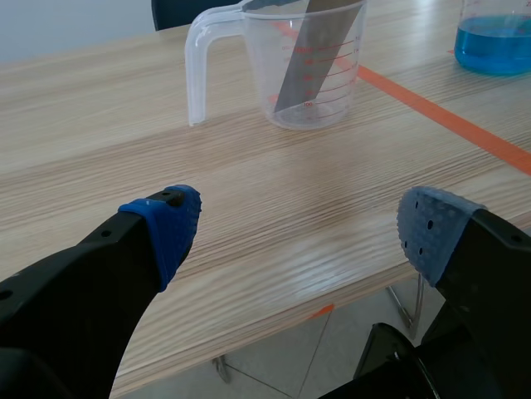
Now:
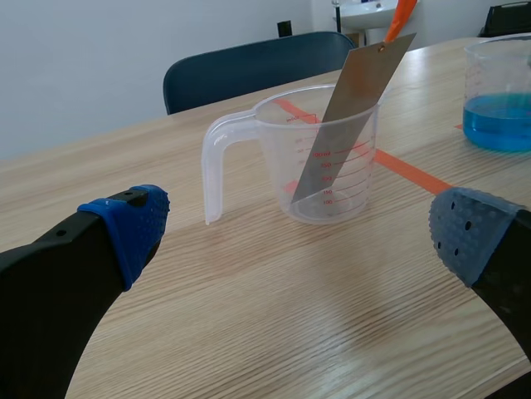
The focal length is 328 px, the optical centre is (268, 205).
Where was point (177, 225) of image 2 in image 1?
[163, 128]
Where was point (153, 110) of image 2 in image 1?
[143, 34]
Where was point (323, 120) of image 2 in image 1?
[308, 11]
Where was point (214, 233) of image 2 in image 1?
[197, 135]
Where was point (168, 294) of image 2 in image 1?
[149, 184]
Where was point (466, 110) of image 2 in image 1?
[460, 30]
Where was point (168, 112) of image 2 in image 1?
[156, 28]
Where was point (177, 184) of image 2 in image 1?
[164, 94]
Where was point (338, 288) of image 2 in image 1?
[310, 182]
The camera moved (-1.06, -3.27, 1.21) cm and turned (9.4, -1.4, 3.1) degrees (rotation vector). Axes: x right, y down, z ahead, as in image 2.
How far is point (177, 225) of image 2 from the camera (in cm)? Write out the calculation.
Match in image 1: (163, 128)
Lens distortion: small
Corrected for the turn = (163, 128) rotated by (-9.4, 1.4, -3.1) degrees = (172, 189)
Shift in y = 189 − 225 = -36 px
Pixels from centre = 189 − 205 = -16 px
Depth = (focal length × move down − pixels from centre × move ahead) / shift = (328 × (-3.27) − (-16) × 1.21) / (-36) = (-1072.56 − (-19.36)) / (-36) = -1053.2 / (-36) = 29.3 cm
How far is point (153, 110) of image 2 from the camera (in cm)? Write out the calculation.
Match in image 1: (143, 34)
Lens distortion: small
Corrected for the turn = (143, 34) rotated by (-9.4, 1.4, -3.1) degrees = (153, 105)
Shift in y = 105 − 110 = -5 px, too small to triangulate
Estimated depth ≈ 137.7 cm
